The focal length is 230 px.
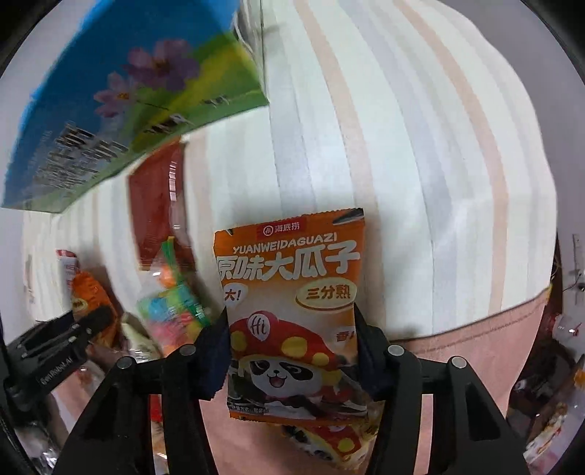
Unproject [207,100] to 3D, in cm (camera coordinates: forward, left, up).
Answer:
(10.7, 4.9, 8.7)

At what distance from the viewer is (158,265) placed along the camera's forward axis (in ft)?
0.443

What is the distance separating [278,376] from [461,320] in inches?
3.99

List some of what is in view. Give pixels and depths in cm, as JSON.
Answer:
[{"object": "orange sunflower-seed pack", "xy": [289, 270], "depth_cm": 9.2}]

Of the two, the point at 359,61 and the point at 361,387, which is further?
the point at 359,61

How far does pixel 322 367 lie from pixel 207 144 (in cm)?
13.7

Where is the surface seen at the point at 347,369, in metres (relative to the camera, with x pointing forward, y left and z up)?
(0.078, -0.023, -0.048)

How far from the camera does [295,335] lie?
86 mm

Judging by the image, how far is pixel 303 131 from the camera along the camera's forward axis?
0.108m

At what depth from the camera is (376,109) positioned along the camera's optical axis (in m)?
0.095

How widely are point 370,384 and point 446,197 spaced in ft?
0.302

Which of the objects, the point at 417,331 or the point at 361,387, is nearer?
the point at 361,387

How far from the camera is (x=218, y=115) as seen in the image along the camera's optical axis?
0.392 ft

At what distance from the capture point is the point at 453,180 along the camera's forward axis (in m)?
0.089

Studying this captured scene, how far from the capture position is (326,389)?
7.7 centimetres

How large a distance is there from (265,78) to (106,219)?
0.573 ft

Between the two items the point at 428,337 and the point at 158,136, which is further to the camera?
the point at 158,136

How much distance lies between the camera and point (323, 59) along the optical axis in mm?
102
